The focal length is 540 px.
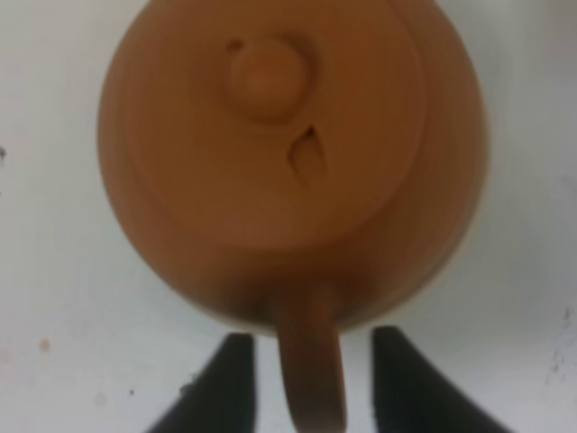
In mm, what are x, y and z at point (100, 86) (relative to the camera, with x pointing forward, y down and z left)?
(175, -43, 59)

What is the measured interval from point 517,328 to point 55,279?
14.1 cm

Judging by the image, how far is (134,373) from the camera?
0.168m

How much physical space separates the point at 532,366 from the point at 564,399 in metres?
0.013

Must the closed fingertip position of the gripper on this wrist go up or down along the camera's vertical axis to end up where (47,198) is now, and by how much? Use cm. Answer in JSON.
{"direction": "up", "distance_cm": 3.8}

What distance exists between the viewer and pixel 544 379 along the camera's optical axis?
0.520 ft

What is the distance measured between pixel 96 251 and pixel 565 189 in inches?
5.64

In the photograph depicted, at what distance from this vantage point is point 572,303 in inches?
6.26

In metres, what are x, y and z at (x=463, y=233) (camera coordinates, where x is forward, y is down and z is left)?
(0.160, 0.004, -0.052)

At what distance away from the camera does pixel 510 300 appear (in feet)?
0.527

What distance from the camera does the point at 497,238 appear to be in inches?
6.37

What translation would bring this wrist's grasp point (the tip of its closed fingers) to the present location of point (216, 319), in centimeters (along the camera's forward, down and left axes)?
(4.5, -0.1, 2.6)

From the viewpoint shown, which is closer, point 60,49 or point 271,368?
point 271,368

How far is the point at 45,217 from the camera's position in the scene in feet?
0.568

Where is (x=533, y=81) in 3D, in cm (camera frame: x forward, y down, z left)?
(16.4, -4.1, -7.4)

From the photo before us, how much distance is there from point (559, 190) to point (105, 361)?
0.479ft

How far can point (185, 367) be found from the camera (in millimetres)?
167

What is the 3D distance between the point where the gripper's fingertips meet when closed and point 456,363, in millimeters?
62

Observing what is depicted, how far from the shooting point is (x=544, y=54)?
0.164 m

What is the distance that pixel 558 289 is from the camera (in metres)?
0.160

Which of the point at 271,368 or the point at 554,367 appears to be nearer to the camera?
the point at 271,368

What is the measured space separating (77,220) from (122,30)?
0.062 metres

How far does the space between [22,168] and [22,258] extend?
29 millimetres

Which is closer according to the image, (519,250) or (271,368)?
(271,368)

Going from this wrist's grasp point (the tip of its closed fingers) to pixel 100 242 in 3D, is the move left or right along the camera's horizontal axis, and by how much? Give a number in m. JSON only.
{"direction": "left", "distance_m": 0.063}
